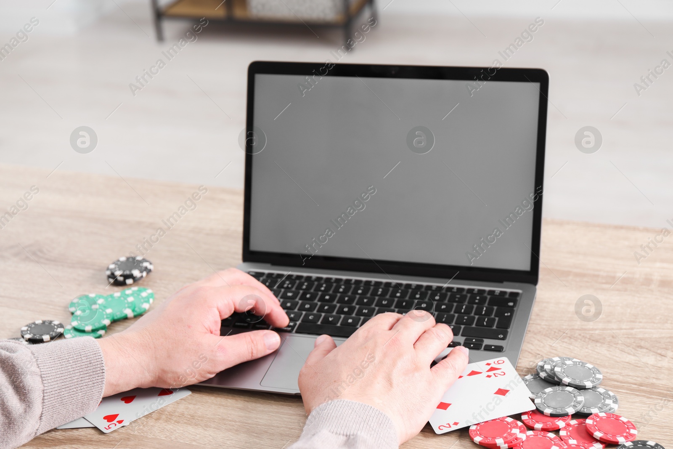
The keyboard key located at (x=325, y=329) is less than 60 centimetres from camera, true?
No.

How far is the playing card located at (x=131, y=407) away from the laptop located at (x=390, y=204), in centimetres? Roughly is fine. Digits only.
33

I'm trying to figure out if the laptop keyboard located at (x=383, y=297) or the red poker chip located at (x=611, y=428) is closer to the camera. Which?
red poker chip

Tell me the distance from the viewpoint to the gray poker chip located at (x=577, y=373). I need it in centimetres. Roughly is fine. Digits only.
85

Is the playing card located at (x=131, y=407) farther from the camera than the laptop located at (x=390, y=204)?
No.

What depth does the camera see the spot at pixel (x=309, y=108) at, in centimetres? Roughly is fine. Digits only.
103

